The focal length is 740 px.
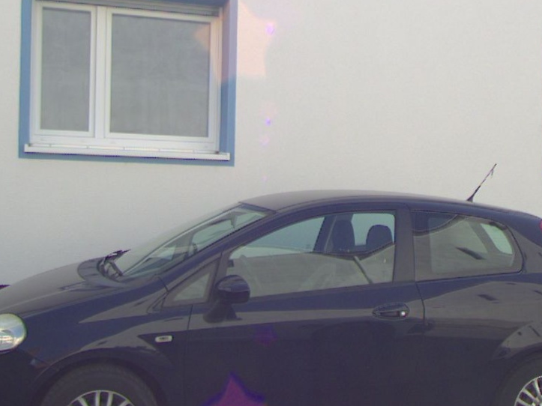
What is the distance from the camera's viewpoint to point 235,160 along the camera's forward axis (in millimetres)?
6284

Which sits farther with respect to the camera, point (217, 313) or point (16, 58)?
point (16, 58)

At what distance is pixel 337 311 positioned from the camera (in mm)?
3879

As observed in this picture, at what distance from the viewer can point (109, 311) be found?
143 inches

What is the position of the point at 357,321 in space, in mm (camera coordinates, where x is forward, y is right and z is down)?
(3987, 468, 620)

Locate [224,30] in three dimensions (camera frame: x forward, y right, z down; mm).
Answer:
(6219, -390, -1393)

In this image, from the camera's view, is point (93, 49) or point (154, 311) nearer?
point (154, 311)

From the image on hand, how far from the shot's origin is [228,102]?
627 cm

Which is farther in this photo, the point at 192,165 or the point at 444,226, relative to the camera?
the point at 192,165

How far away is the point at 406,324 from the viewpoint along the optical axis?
13.0ft

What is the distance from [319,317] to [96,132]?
3233mm

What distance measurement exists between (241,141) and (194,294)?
2.67 meters

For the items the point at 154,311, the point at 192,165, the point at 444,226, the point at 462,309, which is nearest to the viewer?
the point at 154,311

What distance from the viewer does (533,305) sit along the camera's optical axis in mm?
4270

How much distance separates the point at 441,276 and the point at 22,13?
3.87 meters

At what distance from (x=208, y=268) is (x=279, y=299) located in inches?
15.8

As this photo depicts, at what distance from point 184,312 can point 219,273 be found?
28 cm

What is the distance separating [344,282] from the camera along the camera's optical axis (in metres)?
4.00

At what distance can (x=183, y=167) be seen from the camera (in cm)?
615

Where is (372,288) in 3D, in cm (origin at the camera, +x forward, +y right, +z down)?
(396, 54, 44)

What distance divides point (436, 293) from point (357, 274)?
1.60ft

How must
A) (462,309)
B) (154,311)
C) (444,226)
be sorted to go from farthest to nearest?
(444,226)
(462,309)
(154,311)

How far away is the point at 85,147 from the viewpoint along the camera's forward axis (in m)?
5.93
